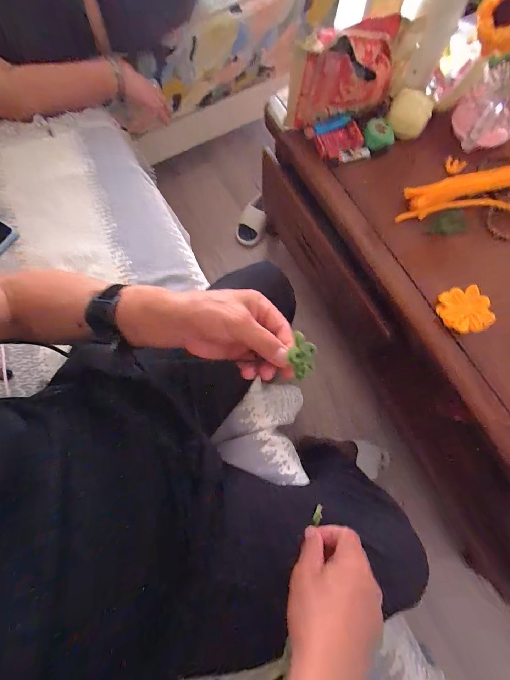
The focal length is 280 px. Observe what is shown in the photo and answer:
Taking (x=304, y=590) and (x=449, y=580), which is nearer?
(x=304, y=590)

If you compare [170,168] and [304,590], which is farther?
[170,168]

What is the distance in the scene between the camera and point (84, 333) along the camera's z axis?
12.81 inches

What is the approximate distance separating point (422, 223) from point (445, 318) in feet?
0.66

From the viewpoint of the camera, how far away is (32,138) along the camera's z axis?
0.64m

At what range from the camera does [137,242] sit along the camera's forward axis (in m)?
0.55

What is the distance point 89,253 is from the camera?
53.7 cm

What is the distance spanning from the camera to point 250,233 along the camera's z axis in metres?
1.06

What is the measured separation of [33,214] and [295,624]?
787mm

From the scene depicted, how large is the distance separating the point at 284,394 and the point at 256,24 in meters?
1.15

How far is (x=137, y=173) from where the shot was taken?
2.069 ft

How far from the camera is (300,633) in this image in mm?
233

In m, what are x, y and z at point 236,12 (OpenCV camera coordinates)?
(-0.057, -0.988, 0.832)

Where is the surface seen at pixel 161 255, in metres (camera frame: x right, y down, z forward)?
(-0.190, -0.170, 0.557)

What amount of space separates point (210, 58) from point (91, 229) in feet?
2.54

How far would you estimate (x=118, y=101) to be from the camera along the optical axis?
2.403 feet

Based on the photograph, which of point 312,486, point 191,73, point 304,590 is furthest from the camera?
point 191,73

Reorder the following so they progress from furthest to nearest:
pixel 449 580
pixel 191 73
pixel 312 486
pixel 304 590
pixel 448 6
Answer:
1. pixel 449 580
2. pixel 191 73
3. pixel 448 6
4. pixel 312 486
5. pixel 304 590

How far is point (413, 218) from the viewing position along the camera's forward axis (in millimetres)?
533

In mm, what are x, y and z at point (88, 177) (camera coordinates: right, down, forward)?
(-367, -359, 607)

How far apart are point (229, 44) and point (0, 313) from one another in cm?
110.7

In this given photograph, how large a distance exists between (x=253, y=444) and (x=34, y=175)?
0.75 metres

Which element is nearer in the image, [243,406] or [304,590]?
[304,590]
